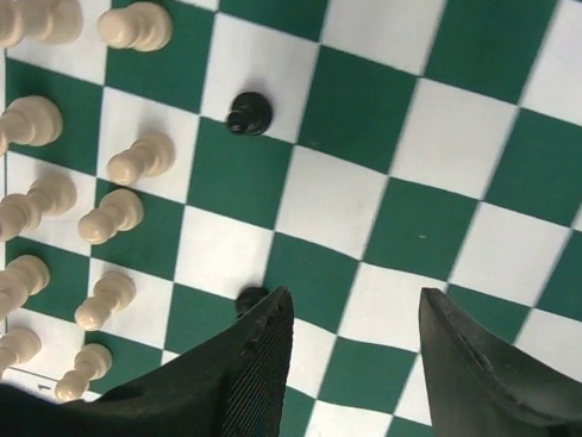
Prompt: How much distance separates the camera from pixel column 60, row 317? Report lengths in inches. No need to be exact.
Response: 10

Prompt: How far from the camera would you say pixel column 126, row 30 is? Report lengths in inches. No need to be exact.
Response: 7

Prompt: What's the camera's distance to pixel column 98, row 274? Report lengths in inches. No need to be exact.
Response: 9

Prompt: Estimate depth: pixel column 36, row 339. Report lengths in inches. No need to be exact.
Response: 10

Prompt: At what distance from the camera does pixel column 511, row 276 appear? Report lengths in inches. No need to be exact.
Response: 8

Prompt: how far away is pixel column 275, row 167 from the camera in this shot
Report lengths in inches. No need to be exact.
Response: 8

